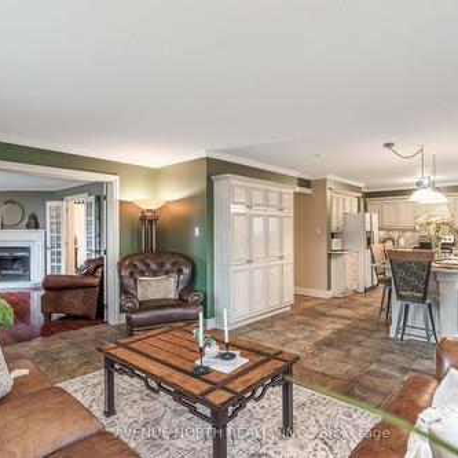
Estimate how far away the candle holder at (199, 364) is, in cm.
198.4
